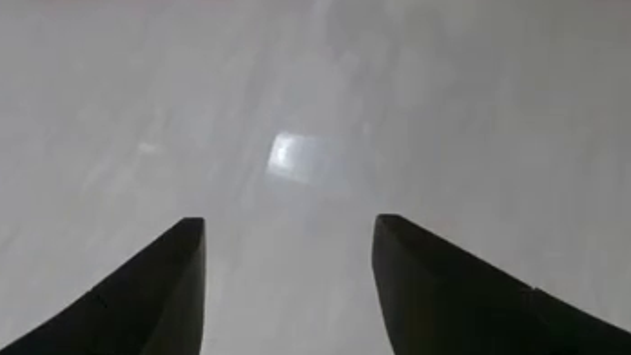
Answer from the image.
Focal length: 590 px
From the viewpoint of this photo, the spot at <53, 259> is 22.2 centimeters away.
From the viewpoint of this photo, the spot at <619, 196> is 24.6 centimeters away.
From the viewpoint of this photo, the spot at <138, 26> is 28.6 centimeters away.
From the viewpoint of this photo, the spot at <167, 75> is 27.1 centimeters away.
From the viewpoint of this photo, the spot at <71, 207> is 23.3 centimeters away.
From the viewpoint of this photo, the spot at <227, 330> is 21.2 centimeters away.
